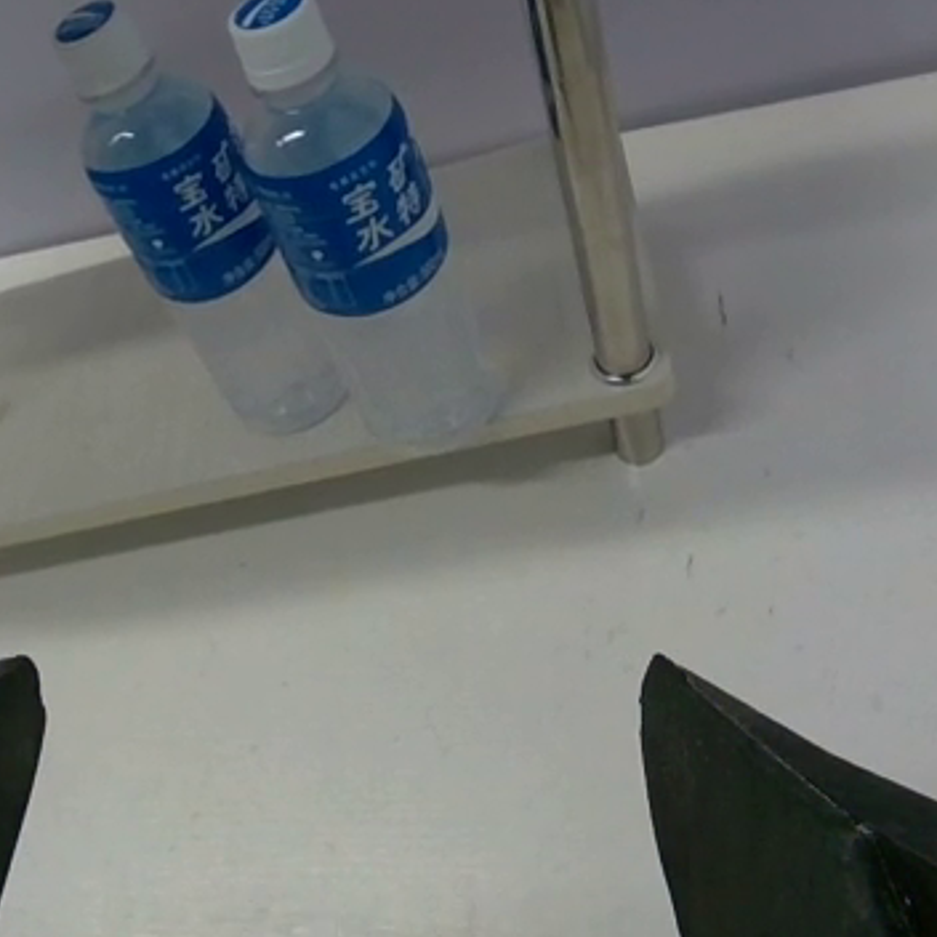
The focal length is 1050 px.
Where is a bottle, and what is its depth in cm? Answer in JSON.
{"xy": [166, 166], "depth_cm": 40.0}
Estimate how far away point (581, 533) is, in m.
0.52
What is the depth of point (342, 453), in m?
0.51
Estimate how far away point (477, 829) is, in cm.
45.4
